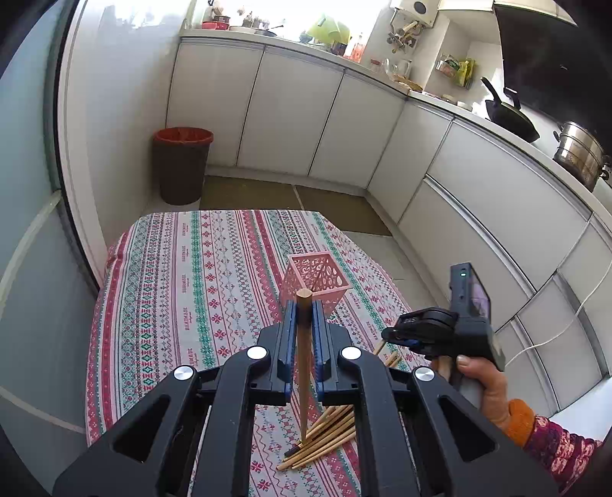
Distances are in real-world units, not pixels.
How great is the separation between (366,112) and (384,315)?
1078 millimetres

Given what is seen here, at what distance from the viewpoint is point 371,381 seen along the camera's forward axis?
62mm

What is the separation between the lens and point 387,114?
3.592ft

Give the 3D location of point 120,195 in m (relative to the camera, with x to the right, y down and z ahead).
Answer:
(-0.583, -0.172, 0.558)

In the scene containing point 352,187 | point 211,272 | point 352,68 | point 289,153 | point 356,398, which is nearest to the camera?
point 356,398

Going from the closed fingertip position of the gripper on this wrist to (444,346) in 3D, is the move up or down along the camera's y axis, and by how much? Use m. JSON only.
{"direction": "down", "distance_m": 0.060}

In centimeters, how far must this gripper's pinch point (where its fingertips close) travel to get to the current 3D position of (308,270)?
23.9

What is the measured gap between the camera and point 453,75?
3.402 ft

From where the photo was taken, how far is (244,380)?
0.063 metres

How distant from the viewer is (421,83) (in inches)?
47.26

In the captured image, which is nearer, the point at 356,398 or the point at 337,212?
the point at 356,398

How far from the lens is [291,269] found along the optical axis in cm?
33.6

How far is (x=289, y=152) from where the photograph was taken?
1.166m

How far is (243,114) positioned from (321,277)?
951mm

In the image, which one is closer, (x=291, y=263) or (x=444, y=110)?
(x=291, y=263)

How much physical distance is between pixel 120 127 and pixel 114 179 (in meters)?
0.153

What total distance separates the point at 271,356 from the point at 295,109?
3.837 ft

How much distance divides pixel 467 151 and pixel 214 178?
1.215 m

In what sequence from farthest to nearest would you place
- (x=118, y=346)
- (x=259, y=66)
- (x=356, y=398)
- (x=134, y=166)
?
1. (x=259, y=66)
2. (x=134, y=166)
3. (x=118, y=346)
4. (x=356, y=398)

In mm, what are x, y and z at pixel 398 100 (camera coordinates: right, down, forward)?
(512, -824, 1040)

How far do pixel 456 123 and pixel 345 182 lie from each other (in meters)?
0.759

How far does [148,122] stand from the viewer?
2.139 feet

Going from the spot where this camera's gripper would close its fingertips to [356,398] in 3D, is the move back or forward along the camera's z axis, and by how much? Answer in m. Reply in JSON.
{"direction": "back", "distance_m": 0.066}

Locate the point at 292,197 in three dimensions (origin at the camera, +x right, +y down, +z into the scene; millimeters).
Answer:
(-70, -279, 1235)

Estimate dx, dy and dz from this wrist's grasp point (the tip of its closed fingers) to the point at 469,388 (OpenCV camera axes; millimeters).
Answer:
(150, 93, 18)

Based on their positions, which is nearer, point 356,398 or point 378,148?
point 356,398

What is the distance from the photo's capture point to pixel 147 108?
601 mm
